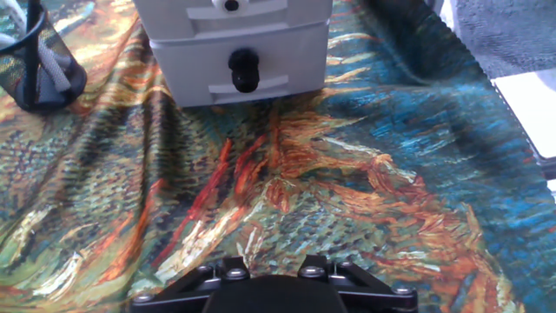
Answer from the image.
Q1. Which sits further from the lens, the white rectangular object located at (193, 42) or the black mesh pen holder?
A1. the black mesh pen holder

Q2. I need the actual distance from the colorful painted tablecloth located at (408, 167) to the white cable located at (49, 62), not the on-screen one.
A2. roughly 38.8 centimeters

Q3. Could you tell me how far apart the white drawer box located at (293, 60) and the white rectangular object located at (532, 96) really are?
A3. roughly 24.4 centimeters

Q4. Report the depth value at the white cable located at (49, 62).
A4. roughly 42.0 centimeters

